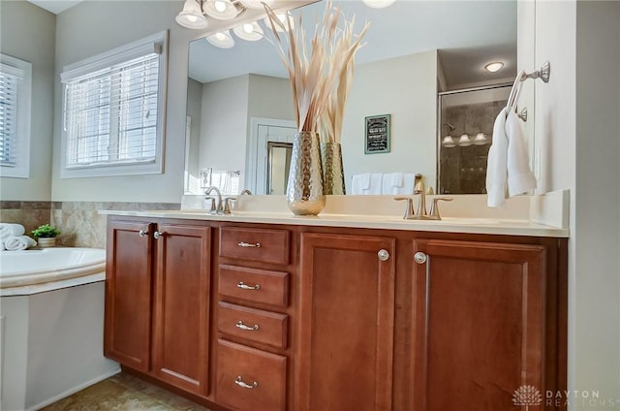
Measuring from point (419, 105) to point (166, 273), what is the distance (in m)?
1.54

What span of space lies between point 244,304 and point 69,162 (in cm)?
264

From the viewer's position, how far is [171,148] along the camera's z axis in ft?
7.74

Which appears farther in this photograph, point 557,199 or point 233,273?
point 233,273

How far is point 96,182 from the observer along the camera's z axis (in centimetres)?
279

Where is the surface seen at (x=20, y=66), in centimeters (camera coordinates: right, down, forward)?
(-259, -125, 286)

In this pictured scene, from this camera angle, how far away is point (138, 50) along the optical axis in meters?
2.52

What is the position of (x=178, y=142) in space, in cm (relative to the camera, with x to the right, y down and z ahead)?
(-96, -46, 234)

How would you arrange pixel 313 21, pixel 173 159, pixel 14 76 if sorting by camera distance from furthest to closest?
pixel 14 76 > pixel 173 159 > pixel 313 21

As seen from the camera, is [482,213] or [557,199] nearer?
[557,199]

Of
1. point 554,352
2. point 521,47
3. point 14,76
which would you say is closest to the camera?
point 554,352

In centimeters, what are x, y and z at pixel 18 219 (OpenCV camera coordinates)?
(-260, 13, 285)

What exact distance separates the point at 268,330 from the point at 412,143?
1099 millimetres

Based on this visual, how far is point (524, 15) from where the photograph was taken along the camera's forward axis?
53.7 inches

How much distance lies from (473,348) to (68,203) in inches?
135

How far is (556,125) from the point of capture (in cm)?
98

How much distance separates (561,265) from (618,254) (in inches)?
5.0

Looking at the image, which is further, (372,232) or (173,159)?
(173,159)

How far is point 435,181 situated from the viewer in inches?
60.3

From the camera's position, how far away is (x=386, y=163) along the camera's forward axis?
166 centimetres

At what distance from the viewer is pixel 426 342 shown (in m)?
1.02

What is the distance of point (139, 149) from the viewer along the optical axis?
2520 millimetres

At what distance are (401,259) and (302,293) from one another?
40cm
